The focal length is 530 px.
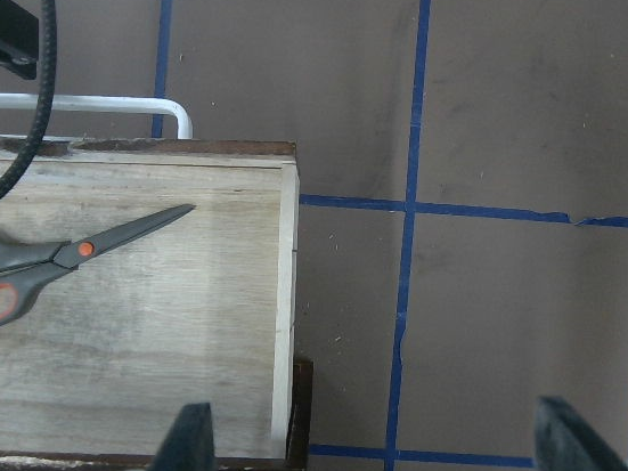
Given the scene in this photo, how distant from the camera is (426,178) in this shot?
498mm

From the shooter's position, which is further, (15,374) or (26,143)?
(15,374)

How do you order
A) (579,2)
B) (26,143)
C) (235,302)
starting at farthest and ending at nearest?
(579,2)
(235,302)
(26,143)

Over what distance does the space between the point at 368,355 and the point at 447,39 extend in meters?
0.31

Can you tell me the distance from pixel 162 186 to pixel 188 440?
0.27m

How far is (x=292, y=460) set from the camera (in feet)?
1.01

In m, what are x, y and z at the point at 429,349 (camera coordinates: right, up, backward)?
(0.110, -0.109, -0.506)

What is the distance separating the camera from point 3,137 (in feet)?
1.09

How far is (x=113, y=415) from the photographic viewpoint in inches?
15.04

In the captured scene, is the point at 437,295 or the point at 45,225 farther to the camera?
the point at 437,295

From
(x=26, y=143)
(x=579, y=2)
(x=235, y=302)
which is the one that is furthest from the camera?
(x=579, y=2)

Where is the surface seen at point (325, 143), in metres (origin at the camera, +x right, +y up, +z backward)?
(0.011, 0.087, -0.497)

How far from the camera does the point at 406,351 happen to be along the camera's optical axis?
1.660ft

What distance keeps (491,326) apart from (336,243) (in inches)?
6.63

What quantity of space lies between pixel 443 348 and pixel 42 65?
15.81 inches

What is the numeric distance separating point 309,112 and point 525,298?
0.27 metres

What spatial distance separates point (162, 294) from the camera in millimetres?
387

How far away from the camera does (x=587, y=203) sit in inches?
19.54

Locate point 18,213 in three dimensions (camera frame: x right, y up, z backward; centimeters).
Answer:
(-21.6, 1.6, -39.2)

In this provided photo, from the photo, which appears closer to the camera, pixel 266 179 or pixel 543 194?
pixel 266 179

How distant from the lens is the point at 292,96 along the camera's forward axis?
49.6 centimetres

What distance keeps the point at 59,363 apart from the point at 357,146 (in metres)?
0.30

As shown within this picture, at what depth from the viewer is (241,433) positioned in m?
0.38
